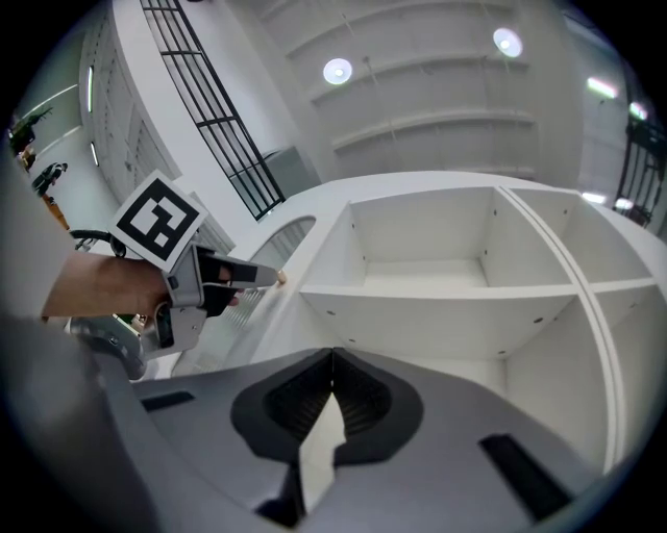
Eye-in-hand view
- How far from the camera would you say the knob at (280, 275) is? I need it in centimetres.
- 24.2 cm
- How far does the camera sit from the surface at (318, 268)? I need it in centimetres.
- 28.8 cm
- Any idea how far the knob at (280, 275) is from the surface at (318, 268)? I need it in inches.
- 2.9 in
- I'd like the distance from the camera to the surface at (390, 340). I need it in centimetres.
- 27.0 cm
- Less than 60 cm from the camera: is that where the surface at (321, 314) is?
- yes
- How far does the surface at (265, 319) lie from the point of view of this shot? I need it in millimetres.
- 207 mm
